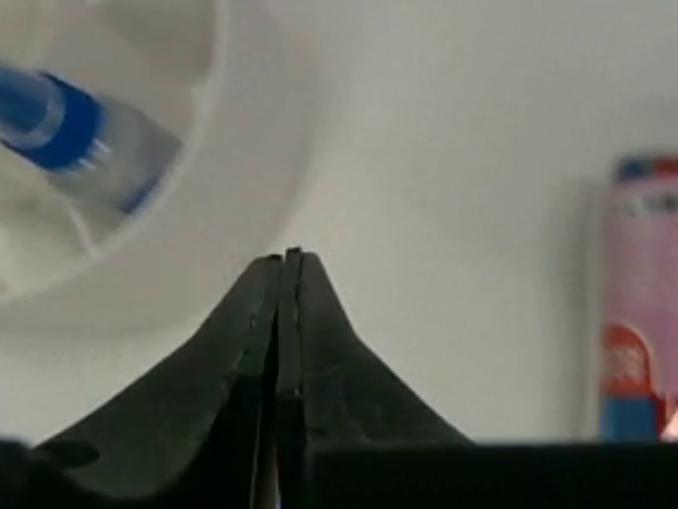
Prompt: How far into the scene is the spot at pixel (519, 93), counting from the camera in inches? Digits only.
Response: 12.8

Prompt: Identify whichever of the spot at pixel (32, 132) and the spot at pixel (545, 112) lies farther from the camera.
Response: spot at pixel (545, 112)

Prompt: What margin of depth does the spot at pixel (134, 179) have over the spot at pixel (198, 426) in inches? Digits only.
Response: 6.8

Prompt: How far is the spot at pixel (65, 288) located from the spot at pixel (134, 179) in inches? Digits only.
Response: 1.8

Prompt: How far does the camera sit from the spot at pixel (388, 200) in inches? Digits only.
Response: 13.1

